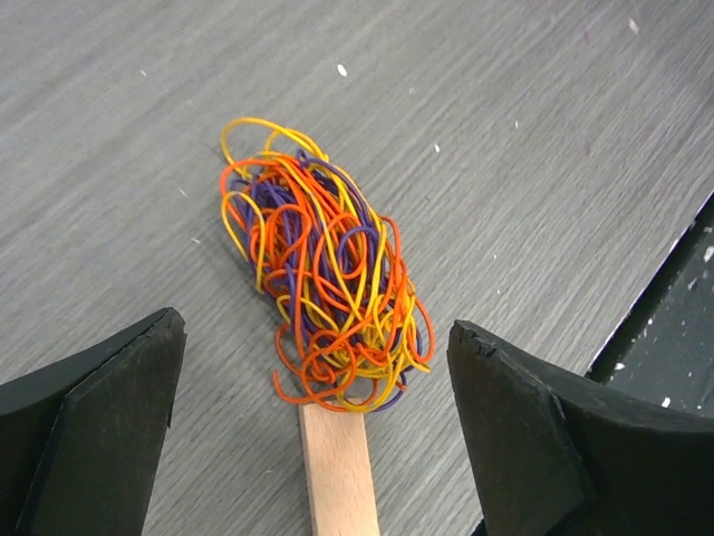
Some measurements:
Prompt: I'd like the distance from the camera to the surface at x=112, y=27.
(A) 0.542 meters
(B) 0.849 meters
(C) 0.221 meters
(D) 0.347 meters
Response: C

Prompt: What's the depth to the surface at x=594, y=254?
(A) 0.256 meters
(B) 0.146 meters
(C) 0.448 meters
(D) 0.084 meters
Response: A

Prompt: How much more depth does the surface at x=442, y=58 have than the surface at x=112, y=369?
(A) 0.077 meters
(B) 0.168 meters
(C) 0.368 meters
Response: B

Prompt: Taking 0.1 meters as the threshold, is the surface at x=276, y=260 beyond it from the camera?
(A) No
(B) Yes
Response: B

Prompt: What's the camera's distance to the surface at x=462, y=209?
(A) 0.148 meters
(B) 0.054 meters
(C) 0.090 meters
(D) 0.244 meters
Response: D

Prompt: What's the camera depth reading for the surface at x=575, y=315?
(A) 0.712 meters
(B) 0.245 meters
(C) 0.418 meters
(D) 0.144 meters
Response: B

Prompt: Judging from the image, how far is the surface at x=575, y=315 from the surface at x=594, y=254?
(A) 0.070 meters
(B) 0.018 meters
(C) 0.036 meters
Response: C

Prompt: How distant is the surface at x=462, y=209 from the surface at x=112, y=27?
(A) 0.191 meters
(B) 0.400 meters
(C) 0.091 meters
Response: A

